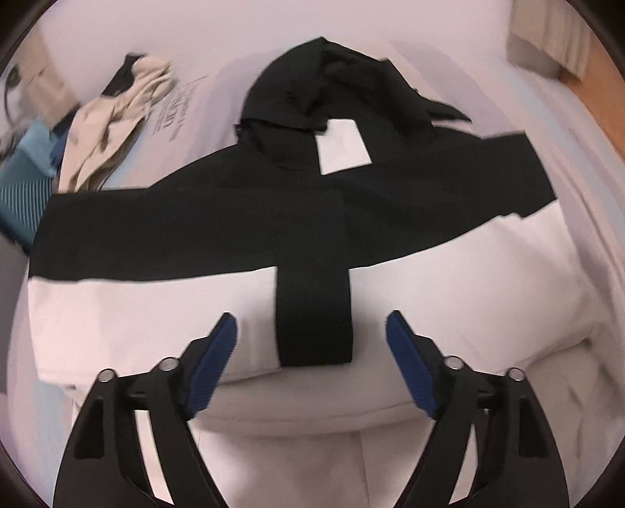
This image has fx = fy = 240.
Q1. What is the true 3D distance from the spot at pixel (437, 287) to the spot at pixel (144, 337)? I need it in cm.
A1. 21.9

Q2. Which has the lower depth value, the spot at pixel (314, 449) or the spot at pixel (437, 287)?
A2. spot at pixel (314, 449)

Q3. The spot at pixel (402, 412) further away than the spot at pixel (144, 337)?
A3. No.

